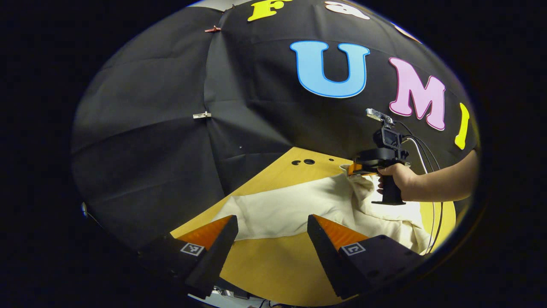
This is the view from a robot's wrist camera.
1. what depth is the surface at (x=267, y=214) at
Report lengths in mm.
331
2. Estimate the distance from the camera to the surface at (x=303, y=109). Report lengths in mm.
583
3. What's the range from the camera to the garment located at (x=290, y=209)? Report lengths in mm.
348
